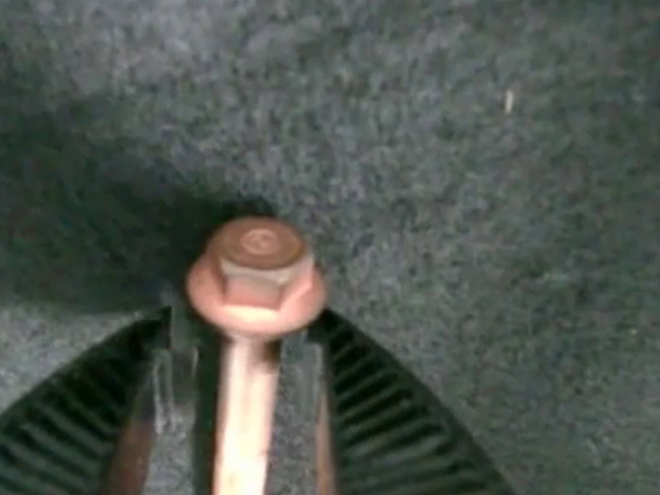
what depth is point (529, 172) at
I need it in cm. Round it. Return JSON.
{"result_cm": 12}
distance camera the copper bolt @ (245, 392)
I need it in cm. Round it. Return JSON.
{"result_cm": 12}
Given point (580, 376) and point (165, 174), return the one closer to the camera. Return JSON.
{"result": "point (165, 174)"}
